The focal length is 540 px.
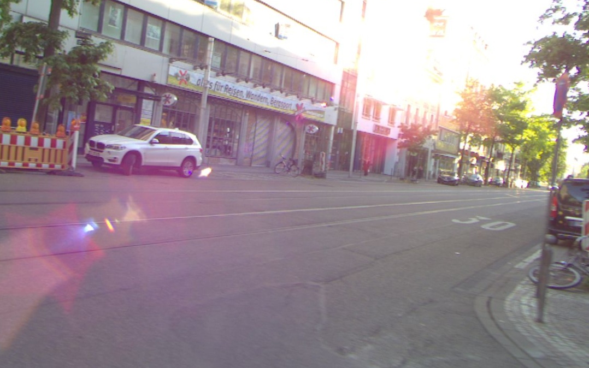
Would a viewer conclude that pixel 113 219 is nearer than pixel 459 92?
Yes

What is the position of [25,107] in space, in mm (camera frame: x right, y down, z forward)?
(-10432, -2843, 20123)

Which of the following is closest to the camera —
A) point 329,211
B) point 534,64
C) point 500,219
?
point 329,211

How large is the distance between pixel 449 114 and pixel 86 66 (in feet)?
203

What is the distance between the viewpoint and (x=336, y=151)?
4708 cm

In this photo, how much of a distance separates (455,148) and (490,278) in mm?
70766

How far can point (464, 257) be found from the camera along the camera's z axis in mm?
10252

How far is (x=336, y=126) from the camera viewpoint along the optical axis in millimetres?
45357

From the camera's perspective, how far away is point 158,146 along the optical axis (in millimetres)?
19140

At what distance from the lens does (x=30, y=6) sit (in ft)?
62.4

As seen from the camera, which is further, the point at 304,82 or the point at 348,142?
the point at 348,142

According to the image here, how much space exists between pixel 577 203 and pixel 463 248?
4667 millimetres

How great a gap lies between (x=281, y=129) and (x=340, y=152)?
11487mm

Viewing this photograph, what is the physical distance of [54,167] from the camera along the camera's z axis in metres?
14.9

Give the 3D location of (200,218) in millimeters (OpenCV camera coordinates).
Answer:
(-1837, 633, 10446)

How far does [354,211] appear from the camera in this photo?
621 inches

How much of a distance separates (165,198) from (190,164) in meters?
8.30

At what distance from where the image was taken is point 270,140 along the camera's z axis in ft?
118

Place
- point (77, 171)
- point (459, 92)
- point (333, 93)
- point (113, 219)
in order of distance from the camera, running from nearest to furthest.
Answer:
point (113, 219) → point (77, 171) → point (333, 93) → point (459, 92)

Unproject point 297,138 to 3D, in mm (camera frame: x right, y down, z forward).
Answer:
(168, -3155, 38685)

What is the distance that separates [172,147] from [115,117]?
5647mm

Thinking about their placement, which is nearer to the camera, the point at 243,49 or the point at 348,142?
the point at 243,49

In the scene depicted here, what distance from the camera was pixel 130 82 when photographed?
2513 centimetres
